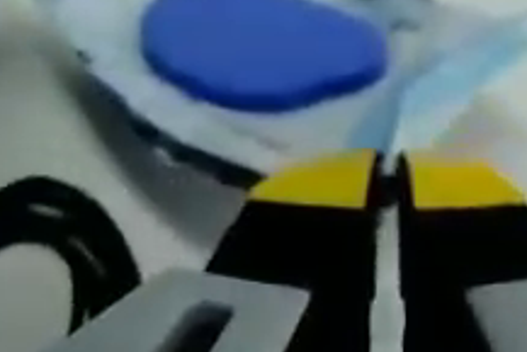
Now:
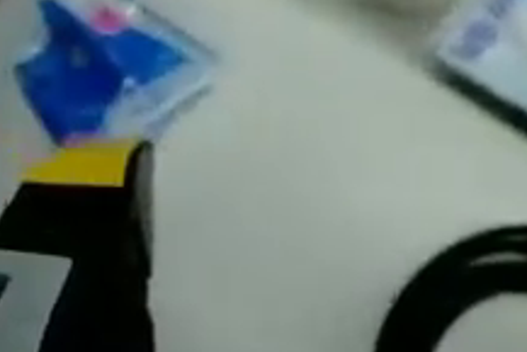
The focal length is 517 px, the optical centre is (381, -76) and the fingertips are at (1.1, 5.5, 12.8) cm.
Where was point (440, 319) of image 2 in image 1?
out of view
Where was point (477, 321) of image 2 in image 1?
[2, 263]
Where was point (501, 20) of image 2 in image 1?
out of view
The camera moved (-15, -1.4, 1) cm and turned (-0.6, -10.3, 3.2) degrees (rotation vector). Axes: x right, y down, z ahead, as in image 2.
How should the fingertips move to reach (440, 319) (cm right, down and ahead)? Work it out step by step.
Match in image 1: out of view, so can't triangulate
Depth by eye ≈ 14.7 cm
Right of the camera ≈ 2.2 cm
Down from the camera ≈ 14.4 cm
Offset = (right, down, depth) − fingertips = (2.2, 14.4, 14.7) − (1.1, 5.5, 12.8) = (1.1, 8.9, 1.9) cm
Would the fingertips close on that exact spot? no
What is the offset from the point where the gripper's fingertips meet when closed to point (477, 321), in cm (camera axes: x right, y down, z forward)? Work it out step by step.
Match in image 1: (2, 263)
Lens distortion: too large to triangulate
Depth by eye ≈ 14.7 cm
Right of the camera ≈ 3.5 cm
Down from the camera ≈ 14.7 cm
Offset = (right, down, depth) − fingertips = (3.5, 14.7, 14.7) − (1.1, 5.5, 12.8) = (2.4, 9.2, 1.9) cm
Would the fingertips close on that exact spot? no
